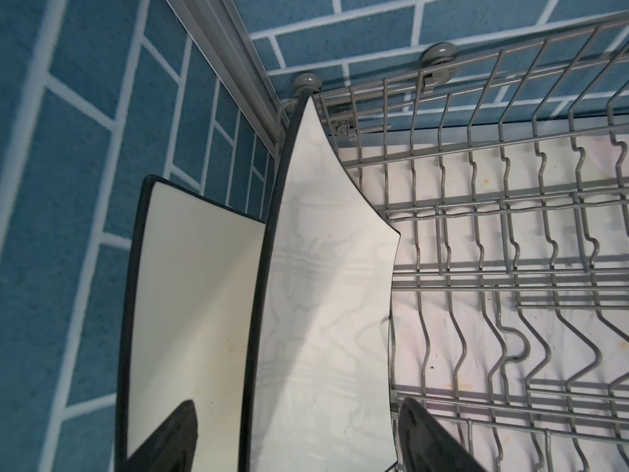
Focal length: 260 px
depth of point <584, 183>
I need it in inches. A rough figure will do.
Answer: Somewhere near 11 in.
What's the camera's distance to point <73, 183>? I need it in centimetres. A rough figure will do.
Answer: 13 cm, roughly.
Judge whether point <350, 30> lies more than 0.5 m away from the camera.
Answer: no
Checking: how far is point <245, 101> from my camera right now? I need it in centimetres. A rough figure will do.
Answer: Approximately 28 cm.
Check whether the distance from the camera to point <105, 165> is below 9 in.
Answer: yes
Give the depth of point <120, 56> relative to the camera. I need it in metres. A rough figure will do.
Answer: Somewhere near 0.16 m.
